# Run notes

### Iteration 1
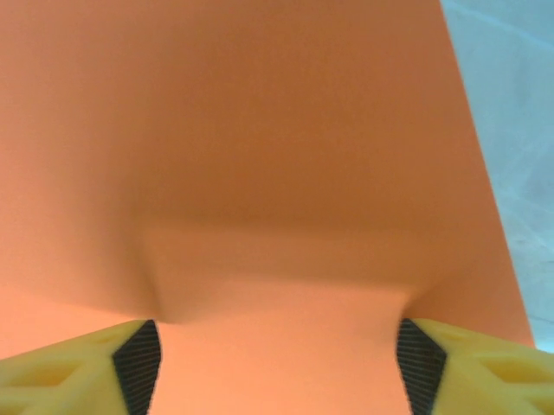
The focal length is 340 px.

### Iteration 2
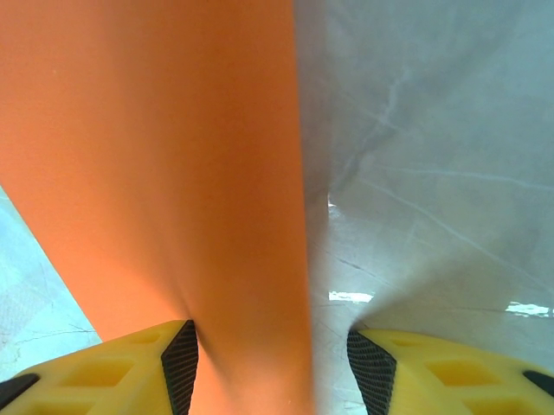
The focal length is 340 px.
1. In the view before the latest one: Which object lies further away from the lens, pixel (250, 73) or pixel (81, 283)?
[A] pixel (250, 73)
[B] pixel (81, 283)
[B]
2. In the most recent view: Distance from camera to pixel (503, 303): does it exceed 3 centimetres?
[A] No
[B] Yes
[B]
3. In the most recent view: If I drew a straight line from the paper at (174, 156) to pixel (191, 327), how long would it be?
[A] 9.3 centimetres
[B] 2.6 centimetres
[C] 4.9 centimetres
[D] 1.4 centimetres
[C]
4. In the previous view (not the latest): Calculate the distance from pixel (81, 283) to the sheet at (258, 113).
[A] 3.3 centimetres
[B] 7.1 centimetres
[B]
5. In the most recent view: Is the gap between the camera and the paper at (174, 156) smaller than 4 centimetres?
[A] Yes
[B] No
[B]
